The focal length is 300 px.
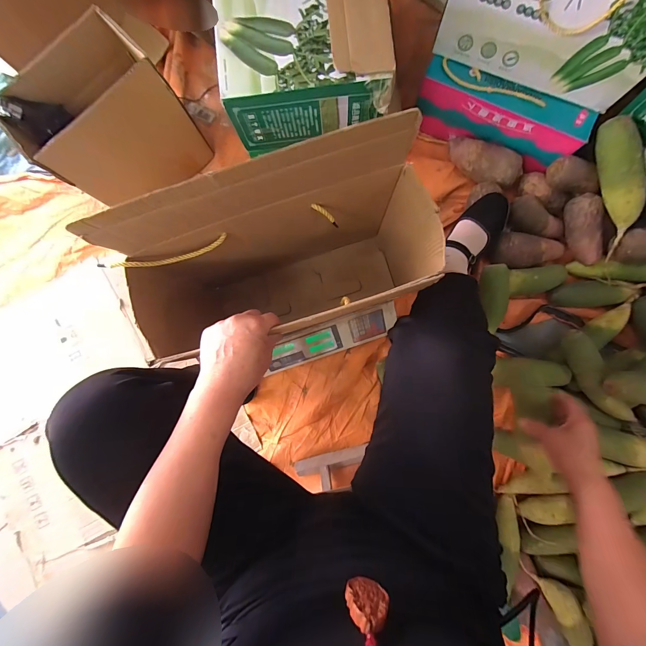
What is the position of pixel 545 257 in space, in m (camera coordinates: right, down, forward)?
(0.483, -0.141, 0.656)

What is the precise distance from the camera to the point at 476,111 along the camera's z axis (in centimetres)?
61.7

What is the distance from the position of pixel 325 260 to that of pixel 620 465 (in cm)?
71.7

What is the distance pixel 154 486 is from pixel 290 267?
43.0 centimetres

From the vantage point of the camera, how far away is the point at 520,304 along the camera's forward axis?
699 mm

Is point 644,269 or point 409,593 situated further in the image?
point 644,269

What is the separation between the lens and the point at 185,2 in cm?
77.9

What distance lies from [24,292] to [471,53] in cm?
115.6

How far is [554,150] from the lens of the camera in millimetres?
610

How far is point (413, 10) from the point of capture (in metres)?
0.713

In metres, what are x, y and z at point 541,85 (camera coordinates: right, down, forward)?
(0.415, -0.452, 0.576)

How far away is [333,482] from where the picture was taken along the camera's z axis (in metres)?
0.684

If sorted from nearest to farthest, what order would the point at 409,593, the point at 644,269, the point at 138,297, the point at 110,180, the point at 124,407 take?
1. the point at 409,593
2. the point at 124,407
3. the point at 138,297
4. the point at 110,180
5. the point at 644,269

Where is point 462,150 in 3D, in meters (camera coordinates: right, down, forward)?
(0.307, -0.381, 0.667)

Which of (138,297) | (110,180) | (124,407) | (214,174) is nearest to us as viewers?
(214,174)

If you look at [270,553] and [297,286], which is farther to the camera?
[297,286]

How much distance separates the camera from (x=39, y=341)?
0.783m

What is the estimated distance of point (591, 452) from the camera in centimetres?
40.1

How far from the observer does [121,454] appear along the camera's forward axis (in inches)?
13.55

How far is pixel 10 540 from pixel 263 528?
866 millimetres

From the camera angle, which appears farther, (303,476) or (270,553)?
(303,476)

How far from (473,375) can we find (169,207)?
0.356 metres

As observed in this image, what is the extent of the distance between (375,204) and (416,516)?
40.8 cm
